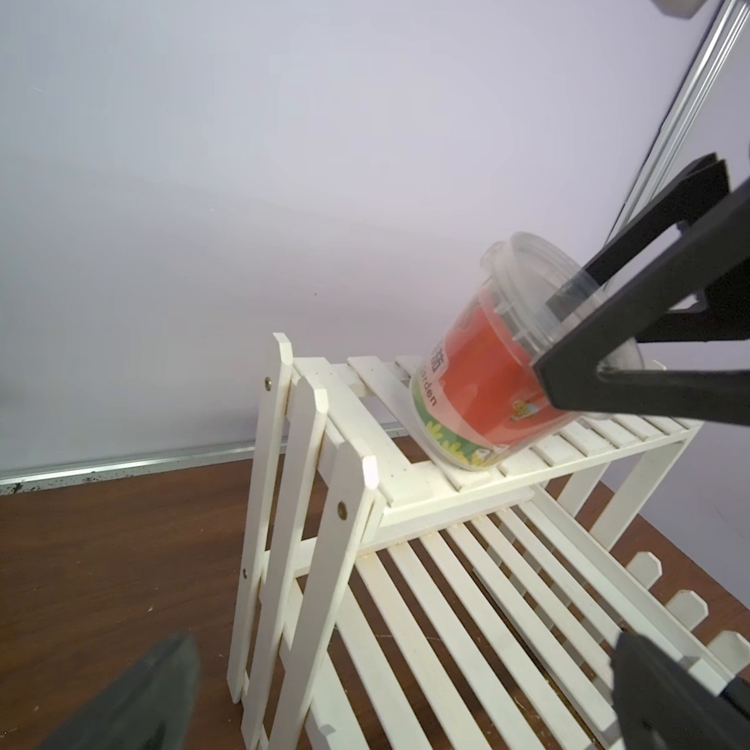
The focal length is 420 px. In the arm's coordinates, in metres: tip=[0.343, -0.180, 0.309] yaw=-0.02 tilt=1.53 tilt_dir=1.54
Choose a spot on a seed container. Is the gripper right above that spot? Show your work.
Seed container: at (492, 380)
Where the gripper would land: below the image
Gap right in the image ~ 0.026 m
Gap up in the image ~ 0.068 m
Image right, in the arm's axes = (cos(yaw), sin(yaw)) = (cos(-0.02), sin(-0.02)) = (1.000, -0.020)
Image up, in the arm's axes = (-sin(yaw), cos(yaw)) = (0.020, 1.000)
Move = gap right * image right + gap up * image up = 0.026 * (1.000, -0.020) + 0.068 * (0.020, 1.000) = (0.027, 0.067) m
New position = tip + move = (0.343, -0.180) + (0.027, 0.067) = (0.370, -0.113) m
Length of the move = sqrt(0.027**2 + 0.067**2) = 0.072 m
Lined up (within 0.02 m)? 0.072 >= 0.02, so no
